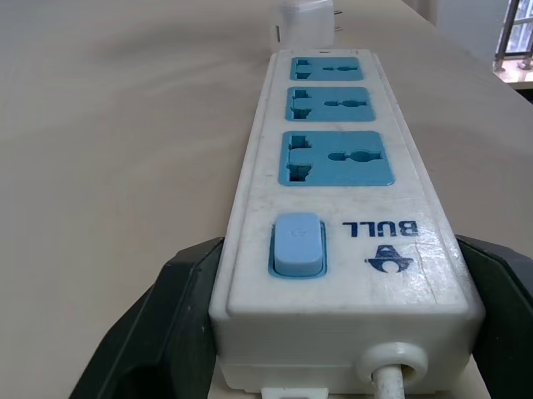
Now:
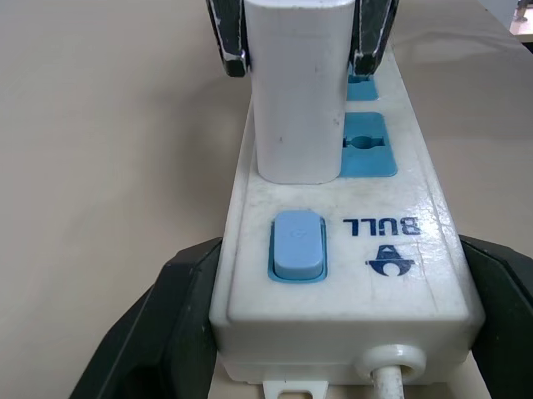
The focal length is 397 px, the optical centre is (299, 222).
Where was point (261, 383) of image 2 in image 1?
[259, 391]
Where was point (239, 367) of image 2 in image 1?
[237, 371]
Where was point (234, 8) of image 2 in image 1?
moved
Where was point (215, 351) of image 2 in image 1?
[214, 353]
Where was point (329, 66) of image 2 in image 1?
moved
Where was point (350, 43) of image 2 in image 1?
moved
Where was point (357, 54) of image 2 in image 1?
moved
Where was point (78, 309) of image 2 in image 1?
[74, 323]
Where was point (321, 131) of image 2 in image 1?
moved
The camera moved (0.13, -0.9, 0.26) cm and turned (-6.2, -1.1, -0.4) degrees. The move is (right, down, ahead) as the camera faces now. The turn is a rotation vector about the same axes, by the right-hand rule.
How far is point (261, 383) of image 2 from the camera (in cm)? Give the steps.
Same point in image 1: (259, 391)
Lens distortion: small
Corrected for the turn = (259, 391) rotated by (6.2, 1.1, 0.4) degrees = (267, 342)
Disparity in y = 342 - 383 = -41 px
Pixels from centre = 342 - 222 = 120 px
Depth = (focal length * move down - pixels from centre * move ahead) / disparity = (397 * (-0.9) - 120 * 0.26) / (-41) = (-357.3 - 31.2) / (-41) = -388.5 / (-41) = 9.5 cm
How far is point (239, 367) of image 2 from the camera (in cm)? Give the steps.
Same point in image 1: (237, 371)
Lens distortion: small
Corrected for the turn = (237, 371) rotated by (6.2, 1.1, 0.4) degrees = (246, 323)
Disparity in y = 323 - 367 = -44 px
Pixels from centre = 323 - 222 = 101 px
Depth = (focal length * move down - pixels from centre * move ahead) / disparity = (397 * (-0.9) - 101 * 0.26) / (-44) = (-357.3 - 26.26) / (-44) = -383.56 / (-44) = 8.7 cm
